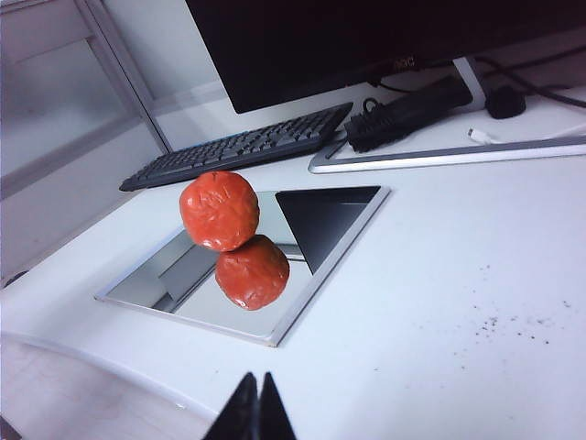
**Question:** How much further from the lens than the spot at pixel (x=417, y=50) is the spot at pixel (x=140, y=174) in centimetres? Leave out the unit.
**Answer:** 37.1

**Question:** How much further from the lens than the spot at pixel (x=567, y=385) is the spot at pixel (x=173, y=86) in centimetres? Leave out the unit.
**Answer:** 76.1

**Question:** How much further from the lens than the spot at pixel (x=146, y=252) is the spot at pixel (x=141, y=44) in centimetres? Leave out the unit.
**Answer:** 42.1

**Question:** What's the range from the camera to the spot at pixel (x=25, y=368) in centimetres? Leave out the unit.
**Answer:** 40.0

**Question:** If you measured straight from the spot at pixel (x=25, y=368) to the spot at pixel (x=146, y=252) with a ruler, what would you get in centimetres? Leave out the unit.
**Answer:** 16.3

